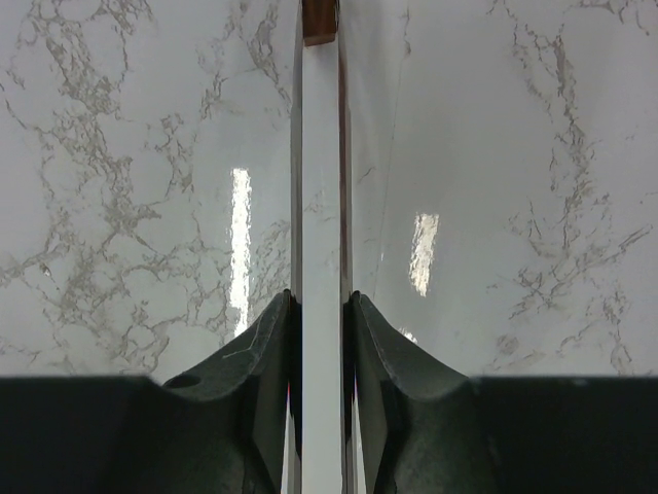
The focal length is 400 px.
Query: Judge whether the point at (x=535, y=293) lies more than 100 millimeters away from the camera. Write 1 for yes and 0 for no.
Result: 1
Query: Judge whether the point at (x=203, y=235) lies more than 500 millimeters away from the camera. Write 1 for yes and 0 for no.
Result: 0
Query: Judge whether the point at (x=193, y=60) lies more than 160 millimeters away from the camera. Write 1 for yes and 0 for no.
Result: 1
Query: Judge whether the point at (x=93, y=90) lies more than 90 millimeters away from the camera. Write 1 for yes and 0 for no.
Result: 1
